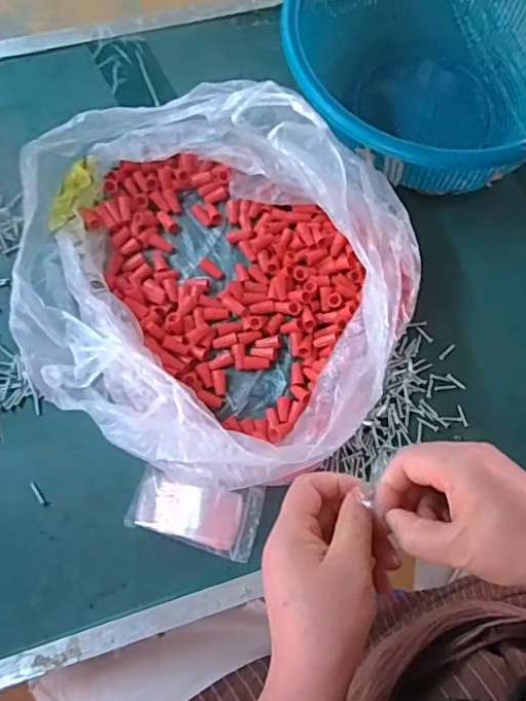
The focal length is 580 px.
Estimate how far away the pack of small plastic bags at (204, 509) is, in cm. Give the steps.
Edge pixels: (136, 489), (258, 529)
True size ≈ 10.3 cm
Apparent size = √((258 − 136)² + (529 − 489)²) = 128 px
Distance = focal length × true size ÷ apparent size = 580 × 10.3 ÷ 128 = 46.7 cm
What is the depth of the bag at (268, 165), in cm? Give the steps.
Edge pixels: (13, 284), (419, 284)
True size ≈ 34.8 cm
Apparent size = 419 − 13 = 406 px
Distance = focal length × true size ÷ apparent size = 580 × 34.8 ÷ 406 = 49.7 cm
